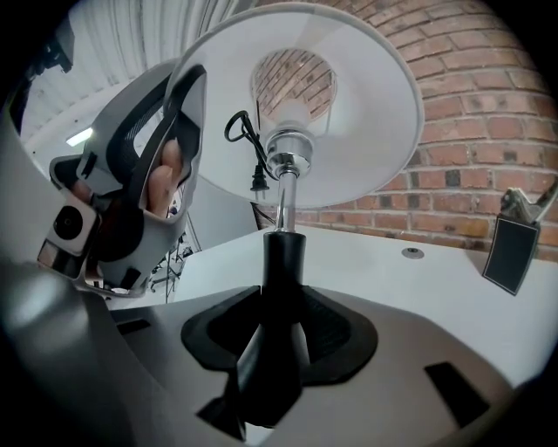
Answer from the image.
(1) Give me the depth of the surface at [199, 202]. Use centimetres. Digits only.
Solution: 84.8
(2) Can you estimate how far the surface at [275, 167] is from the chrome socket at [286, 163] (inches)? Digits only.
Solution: 0.4
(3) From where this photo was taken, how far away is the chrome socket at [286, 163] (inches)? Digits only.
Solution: 4.4
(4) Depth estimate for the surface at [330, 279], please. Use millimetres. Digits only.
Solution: 266
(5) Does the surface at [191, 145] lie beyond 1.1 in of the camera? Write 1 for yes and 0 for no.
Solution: 1
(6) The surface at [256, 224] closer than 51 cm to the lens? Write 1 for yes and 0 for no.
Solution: 0
